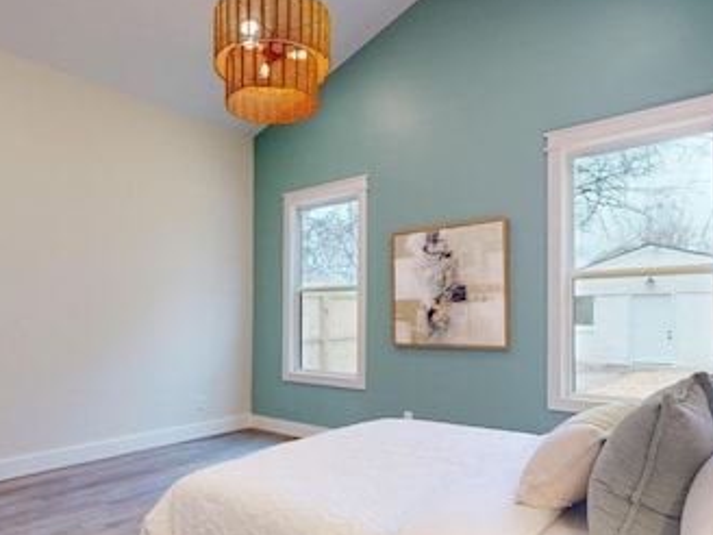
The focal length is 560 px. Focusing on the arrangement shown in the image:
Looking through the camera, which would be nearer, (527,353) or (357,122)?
(527,353)

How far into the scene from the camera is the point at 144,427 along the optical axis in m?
4.64

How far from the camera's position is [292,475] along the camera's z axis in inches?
70.5

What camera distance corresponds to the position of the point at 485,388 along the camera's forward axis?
418cm

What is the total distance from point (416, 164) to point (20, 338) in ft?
10.9

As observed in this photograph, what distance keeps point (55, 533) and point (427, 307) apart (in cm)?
298

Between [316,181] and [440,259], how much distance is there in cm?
150

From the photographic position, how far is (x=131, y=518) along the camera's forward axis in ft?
10.1

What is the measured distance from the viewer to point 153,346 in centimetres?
475

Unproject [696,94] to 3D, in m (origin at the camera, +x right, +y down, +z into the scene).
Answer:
(1.93, -0.98, 3.60)

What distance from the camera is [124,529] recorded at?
291cm

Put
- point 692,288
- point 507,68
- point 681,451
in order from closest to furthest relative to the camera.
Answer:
point 681,451
point 692,288
point 507,68

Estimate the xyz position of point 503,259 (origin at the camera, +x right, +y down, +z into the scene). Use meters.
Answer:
(1.01, -0.04, 4.16)

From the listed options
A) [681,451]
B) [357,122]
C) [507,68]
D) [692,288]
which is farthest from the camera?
[357,122]

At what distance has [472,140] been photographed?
440 cm

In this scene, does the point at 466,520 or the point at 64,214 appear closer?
the point at 466,520

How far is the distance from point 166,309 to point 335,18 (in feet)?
9.17

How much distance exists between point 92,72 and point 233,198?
5.62 feet

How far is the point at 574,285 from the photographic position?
13.0 feet

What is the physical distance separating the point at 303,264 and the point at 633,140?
2.90 m

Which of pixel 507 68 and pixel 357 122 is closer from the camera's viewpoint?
pixel 507 68

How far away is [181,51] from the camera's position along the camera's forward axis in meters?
4.50

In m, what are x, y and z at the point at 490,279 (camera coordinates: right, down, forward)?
(0.93, 0.10, 4.20)
